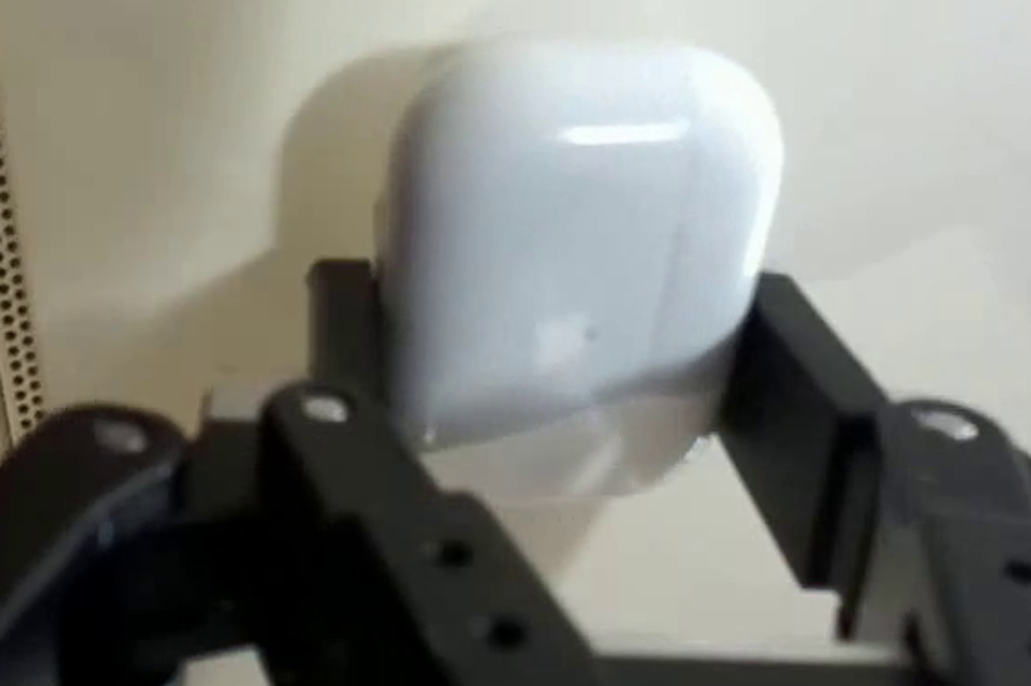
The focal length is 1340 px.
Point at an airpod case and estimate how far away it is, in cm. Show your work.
Pixel: (578, 246)
Edge pixels: (374, 274), (758, 274)
Span in the image = 758 − 374 = 384 px
True span ≈ 4.4 cm
Distance from the camera = focal length × true span / span in the image = 1340 × 4.4 / 384 = 15.4 cm
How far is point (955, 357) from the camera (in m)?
0.20
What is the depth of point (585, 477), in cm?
16.3
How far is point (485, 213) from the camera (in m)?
0.14
